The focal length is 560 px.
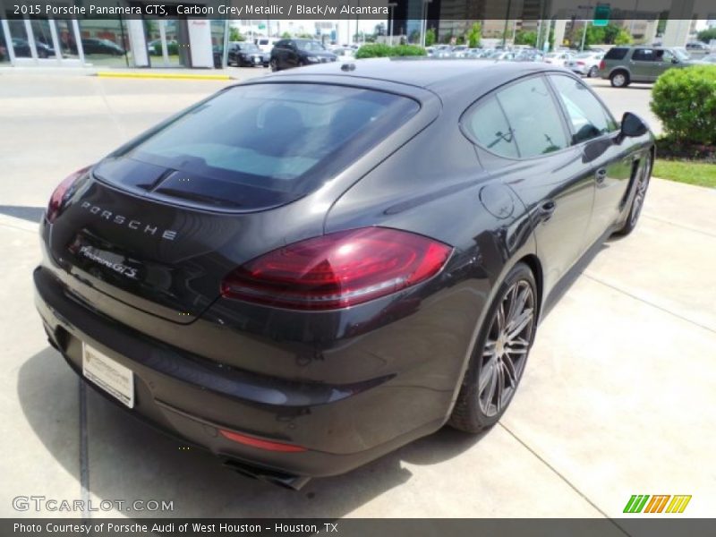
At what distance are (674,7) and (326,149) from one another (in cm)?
4975

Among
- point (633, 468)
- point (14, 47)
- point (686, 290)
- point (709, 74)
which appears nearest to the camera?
point (633, 468)

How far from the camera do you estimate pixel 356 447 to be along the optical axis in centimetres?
183

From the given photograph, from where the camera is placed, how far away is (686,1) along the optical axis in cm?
4022

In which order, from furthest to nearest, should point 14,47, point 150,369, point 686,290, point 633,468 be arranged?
point 14,47 → point 686,290 → point 633,468 → point 150,369

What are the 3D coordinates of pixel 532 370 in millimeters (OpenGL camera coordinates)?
(945, -556, -3037)

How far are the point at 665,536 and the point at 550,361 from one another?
3.77ft

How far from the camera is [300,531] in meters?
2.03

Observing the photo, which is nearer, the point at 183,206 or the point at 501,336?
the point at 183,206

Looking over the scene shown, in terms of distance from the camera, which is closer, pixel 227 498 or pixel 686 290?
pixel 227 498

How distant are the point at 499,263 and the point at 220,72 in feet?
77.3

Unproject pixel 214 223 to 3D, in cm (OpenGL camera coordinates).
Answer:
(-46, 14, -179)

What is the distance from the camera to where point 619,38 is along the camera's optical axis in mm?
75438

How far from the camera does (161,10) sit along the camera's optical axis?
875 inches

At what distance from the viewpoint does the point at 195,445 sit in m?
1.89

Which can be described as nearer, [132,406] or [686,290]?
[132,406]

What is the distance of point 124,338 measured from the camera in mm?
1927

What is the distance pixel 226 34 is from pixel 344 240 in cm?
2567

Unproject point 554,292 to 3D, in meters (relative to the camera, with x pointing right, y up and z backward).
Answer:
(1.15, -0.14, -3.29)

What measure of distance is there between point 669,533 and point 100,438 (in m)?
2.29

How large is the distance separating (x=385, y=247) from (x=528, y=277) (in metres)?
1.05

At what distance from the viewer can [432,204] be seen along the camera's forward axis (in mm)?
2012

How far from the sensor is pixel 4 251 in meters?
4.20
